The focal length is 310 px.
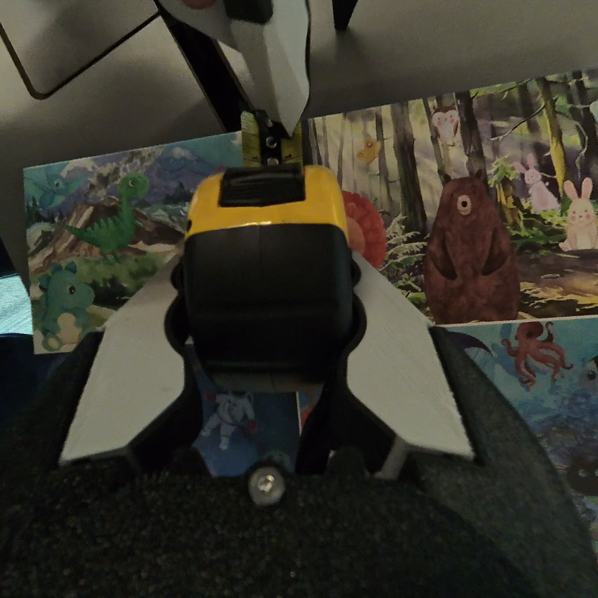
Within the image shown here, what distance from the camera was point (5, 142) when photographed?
174mm

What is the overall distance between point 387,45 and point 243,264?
16.0cm

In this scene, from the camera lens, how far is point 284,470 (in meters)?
0.056

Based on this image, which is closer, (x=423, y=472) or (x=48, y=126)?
(x=423, y=472)

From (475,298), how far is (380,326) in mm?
85

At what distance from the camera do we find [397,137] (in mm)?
157

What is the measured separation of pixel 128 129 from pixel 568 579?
0.230m

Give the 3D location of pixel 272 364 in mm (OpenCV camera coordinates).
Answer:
(-8, 18, 89)

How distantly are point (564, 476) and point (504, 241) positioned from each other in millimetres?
109

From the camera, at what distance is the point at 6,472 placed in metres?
0.053

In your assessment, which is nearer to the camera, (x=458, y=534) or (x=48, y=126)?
(x=458, y=534)

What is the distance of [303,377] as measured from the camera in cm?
9.3

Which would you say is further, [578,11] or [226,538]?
[578,11]

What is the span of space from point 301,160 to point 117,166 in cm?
10.5

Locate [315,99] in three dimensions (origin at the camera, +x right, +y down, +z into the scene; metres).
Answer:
(0.008, -0.109, 0.168)

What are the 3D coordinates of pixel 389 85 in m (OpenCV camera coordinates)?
(0.047, -0.113, 0.165)

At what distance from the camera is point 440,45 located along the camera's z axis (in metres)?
0.162

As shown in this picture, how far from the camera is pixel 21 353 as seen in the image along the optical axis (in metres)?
0.306

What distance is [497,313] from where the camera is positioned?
0.154 meters

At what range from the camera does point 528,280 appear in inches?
6.03

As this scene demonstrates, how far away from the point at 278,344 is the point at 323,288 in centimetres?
2.0
